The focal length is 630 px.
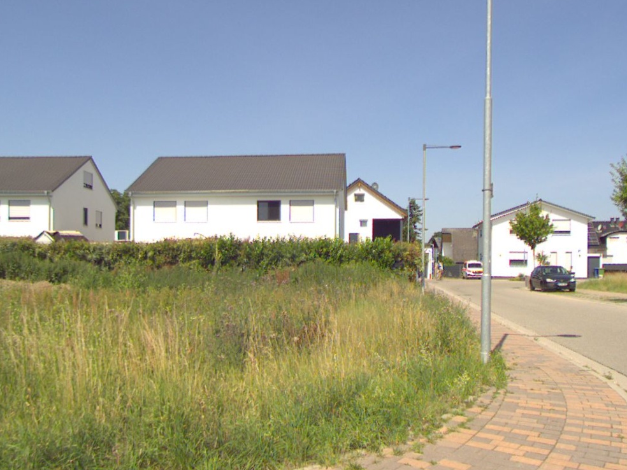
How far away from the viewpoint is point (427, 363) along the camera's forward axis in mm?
7448

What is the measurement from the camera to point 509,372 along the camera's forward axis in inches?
329

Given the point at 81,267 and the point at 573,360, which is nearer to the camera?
the point at 573,360

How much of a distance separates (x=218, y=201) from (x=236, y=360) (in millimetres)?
33732

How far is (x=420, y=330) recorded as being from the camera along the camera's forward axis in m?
8.92

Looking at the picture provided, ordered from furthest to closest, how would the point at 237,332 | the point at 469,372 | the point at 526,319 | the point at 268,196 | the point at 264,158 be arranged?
the point at 264,158 > the point at 268,196 > the point at 526,319 > the point at 237,332 > the point at 469,372

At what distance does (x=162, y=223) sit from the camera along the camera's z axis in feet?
136

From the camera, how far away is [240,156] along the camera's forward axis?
47093mm

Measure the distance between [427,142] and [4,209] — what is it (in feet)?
97.4

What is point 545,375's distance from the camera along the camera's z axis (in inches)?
335

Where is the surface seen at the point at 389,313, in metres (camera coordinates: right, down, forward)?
(1.38, 1.38, 11.65)

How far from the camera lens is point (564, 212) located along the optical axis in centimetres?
6273

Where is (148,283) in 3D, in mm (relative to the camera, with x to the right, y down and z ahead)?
(-6322, 1778, 23693)

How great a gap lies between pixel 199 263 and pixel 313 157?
19.6 meters

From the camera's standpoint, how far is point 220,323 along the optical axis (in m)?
9.27

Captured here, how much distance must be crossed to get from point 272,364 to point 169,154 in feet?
139

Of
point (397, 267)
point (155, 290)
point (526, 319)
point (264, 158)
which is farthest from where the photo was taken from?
point (264, 158)

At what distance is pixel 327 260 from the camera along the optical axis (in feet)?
90.5

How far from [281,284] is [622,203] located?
1278 cm

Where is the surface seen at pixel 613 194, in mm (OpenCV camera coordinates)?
(10842, -1389, 23910)

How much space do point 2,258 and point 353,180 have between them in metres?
41.8

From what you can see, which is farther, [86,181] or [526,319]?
[86,181]

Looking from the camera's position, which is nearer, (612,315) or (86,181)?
(612,315)
